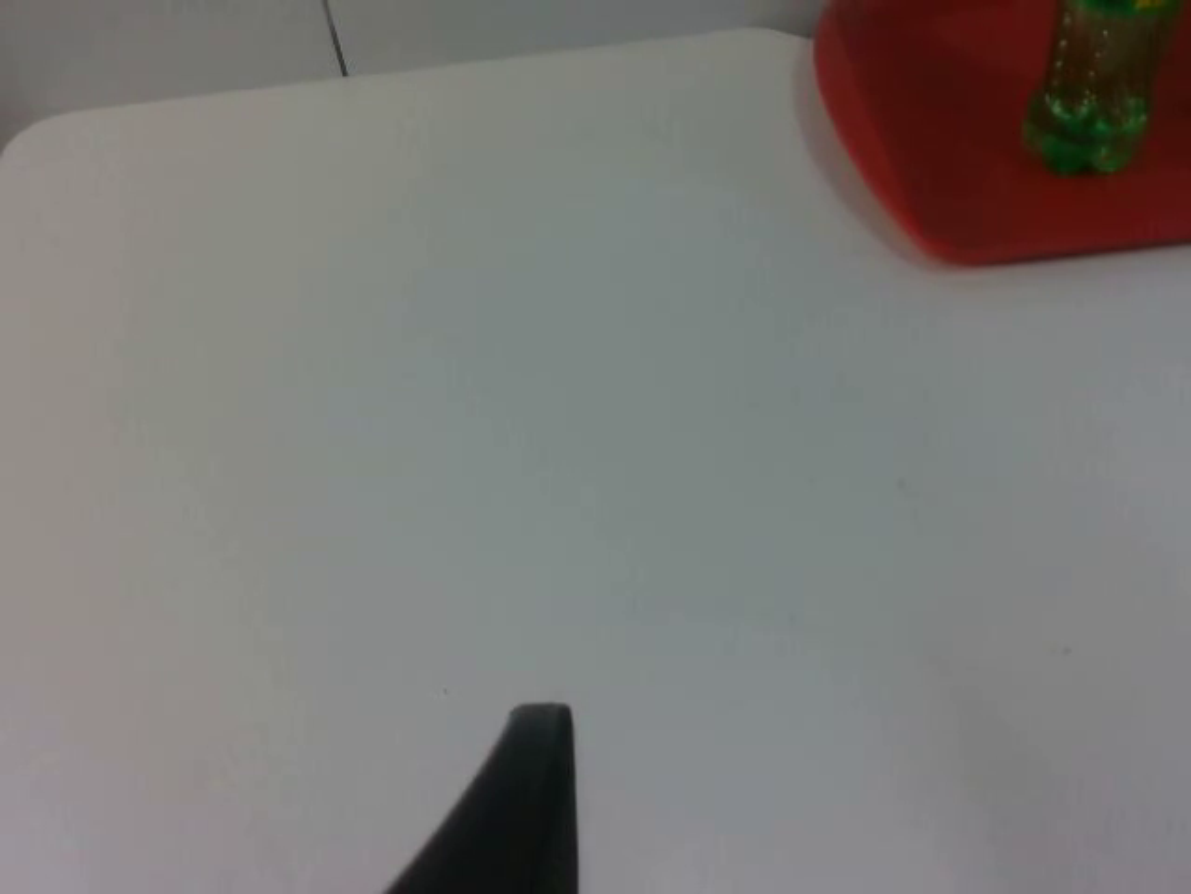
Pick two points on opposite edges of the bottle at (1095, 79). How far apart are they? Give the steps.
Physical size ≈ 5.4 cm
Edge pixels: (1049, 67), (1149, 95)
Size in pixels = √((1149 − 1049)² + (95 − 67)²) = 104 px
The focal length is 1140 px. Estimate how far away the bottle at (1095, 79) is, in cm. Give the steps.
Depth = focal length × physical size / size in pixels = 1140 × 5.4 / 104 = 59.2 cm
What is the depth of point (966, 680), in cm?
43.7
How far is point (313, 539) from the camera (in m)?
0.499
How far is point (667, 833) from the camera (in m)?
0.405
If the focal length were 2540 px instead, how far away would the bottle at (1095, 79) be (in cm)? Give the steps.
Depth = focal length × physical size / size in pixels = 2540 × 5.4 / 104 = 131.9 cm
